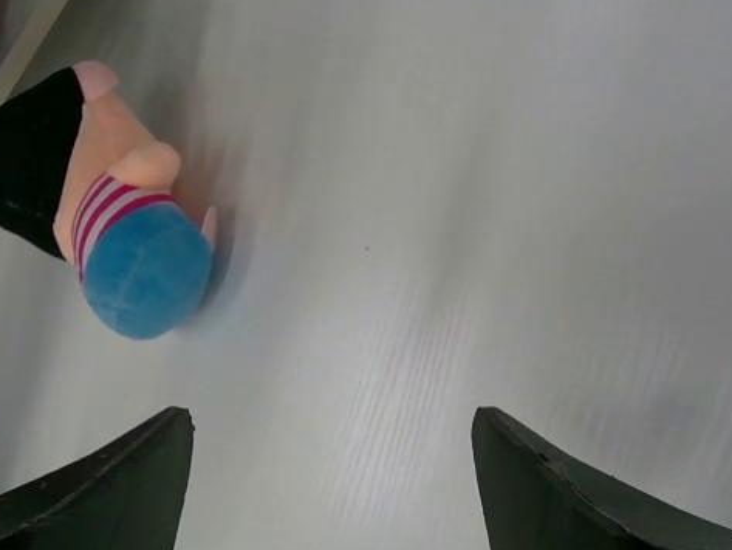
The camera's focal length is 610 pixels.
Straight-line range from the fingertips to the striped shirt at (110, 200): 23.6 cm.
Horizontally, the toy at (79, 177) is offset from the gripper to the left.
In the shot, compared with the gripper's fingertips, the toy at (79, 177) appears higher.
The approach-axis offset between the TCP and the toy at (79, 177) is 20.7 cm.
